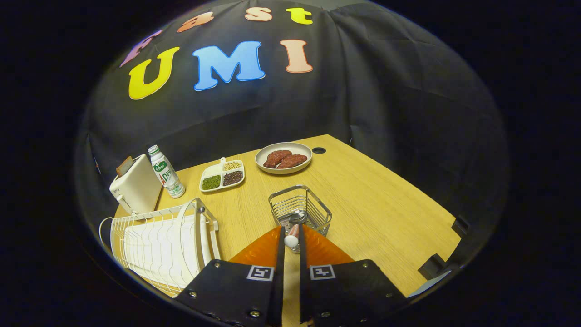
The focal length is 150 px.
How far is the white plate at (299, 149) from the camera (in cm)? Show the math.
Physical size ≈ 19.4 cm
Edges: (255, 158), (311, 158)
Apparent size = 311 - 255 = 56 px
Distance = focal length · physical size / apparent size = 150 · 19.4 / 56 = 52.0 cm
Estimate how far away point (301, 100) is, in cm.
75.1
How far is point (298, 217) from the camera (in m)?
0.27
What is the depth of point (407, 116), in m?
0.56
